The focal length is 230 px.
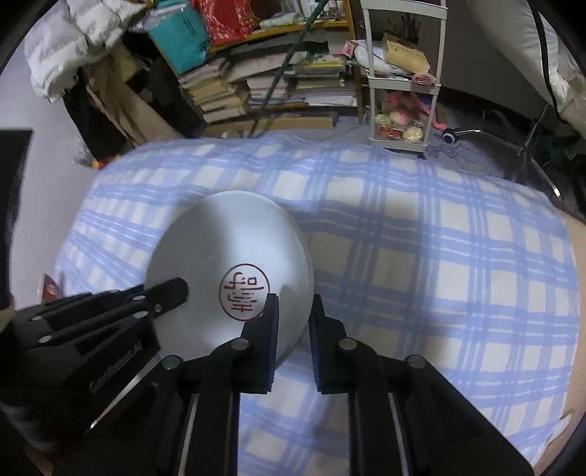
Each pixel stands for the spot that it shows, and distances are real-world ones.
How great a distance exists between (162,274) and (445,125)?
974mm

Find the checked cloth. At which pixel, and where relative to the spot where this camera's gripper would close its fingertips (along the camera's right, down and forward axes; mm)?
[421, 256], offset (96, -26, 20)

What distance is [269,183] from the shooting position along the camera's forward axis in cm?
20.5

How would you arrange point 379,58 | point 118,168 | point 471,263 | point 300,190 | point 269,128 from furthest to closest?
point 269,128 → point 379,58 → point 118,168 → point 300,190 → point 471,263

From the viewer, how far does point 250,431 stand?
0.12m

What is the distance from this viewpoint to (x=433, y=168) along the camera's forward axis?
185 millimetres

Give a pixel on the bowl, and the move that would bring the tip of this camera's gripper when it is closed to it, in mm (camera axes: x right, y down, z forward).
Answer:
(227, 249), offset (-48, -32, 31)

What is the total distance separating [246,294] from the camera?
15.3cm

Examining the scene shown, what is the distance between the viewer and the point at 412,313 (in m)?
0.14

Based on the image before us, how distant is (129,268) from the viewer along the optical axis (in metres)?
0.21

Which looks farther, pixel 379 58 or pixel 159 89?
pixel 159 89

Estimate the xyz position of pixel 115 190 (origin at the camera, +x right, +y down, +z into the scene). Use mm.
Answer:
(-303, -89, 292)

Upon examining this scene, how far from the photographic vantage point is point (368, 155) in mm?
207

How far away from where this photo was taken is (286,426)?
0.399 ft

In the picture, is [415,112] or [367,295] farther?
[415,112]

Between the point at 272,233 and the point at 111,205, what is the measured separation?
32.1cm

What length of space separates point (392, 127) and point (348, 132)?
18.7 centimetres

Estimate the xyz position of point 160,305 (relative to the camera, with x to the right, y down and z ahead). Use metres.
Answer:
(-0.081, 0.039, 0.118)

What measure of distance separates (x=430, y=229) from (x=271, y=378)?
15.7cm
